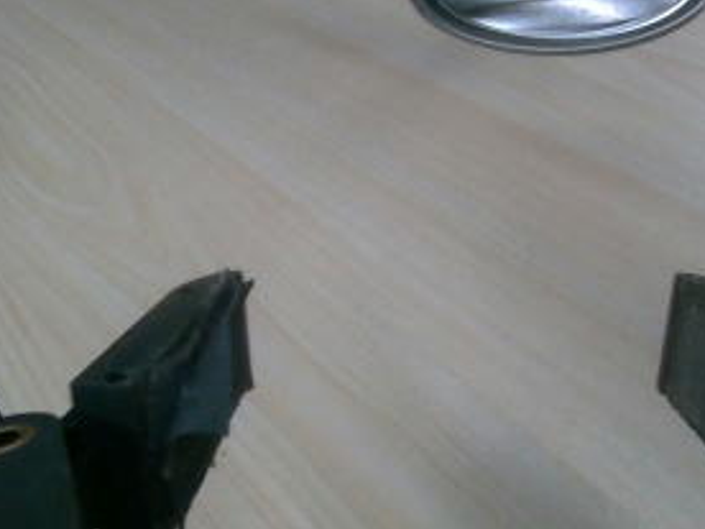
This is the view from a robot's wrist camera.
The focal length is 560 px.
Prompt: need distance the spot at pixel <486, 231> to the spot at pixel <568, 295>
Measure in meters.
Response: 0.034

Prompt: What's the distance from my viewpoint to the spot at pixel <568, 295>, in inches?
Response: 6.3

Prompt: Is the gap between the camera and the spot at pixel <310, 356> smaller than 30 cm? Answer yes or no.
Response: yes

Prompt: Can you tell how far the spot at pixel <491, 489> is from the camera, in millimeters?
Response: 133

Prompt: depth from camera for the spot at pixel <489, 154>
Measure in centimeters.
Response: 19.9

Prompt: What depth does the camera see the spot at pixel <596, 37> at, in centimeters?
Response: 22.4

